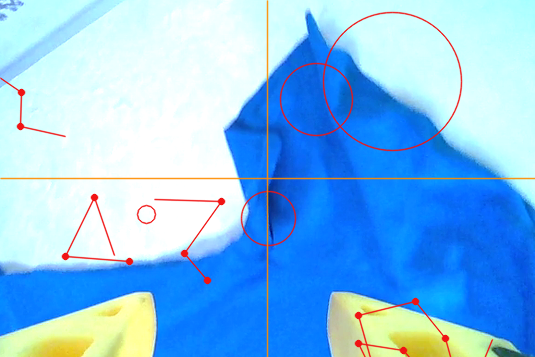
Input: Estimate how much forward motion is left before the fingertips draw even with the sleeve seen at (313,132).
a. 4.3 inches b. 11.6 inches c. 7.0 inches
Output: c.
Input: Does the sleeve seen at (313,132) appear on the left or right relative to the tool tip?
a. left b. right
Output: b.
